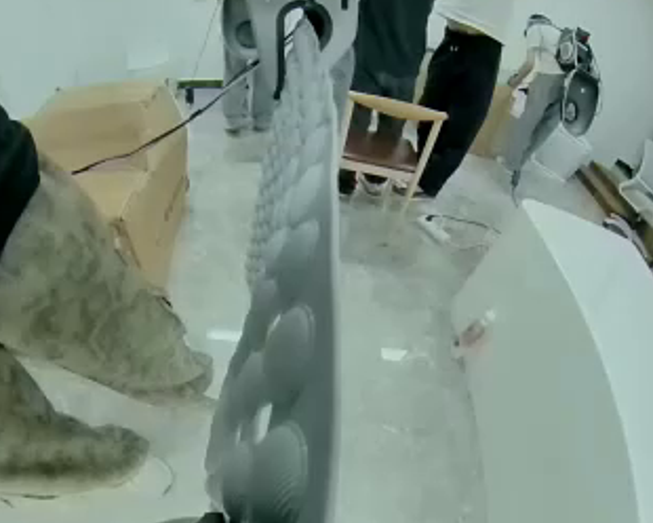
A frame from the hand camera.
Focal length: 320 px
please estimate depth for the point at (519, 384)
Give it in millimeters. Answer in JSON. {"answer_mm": 1001}
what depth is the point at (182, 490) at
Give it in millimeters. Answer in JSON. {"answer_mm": 723}
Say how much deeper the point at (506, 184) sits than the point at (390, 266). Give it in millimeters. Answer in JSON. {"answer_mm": 1187}
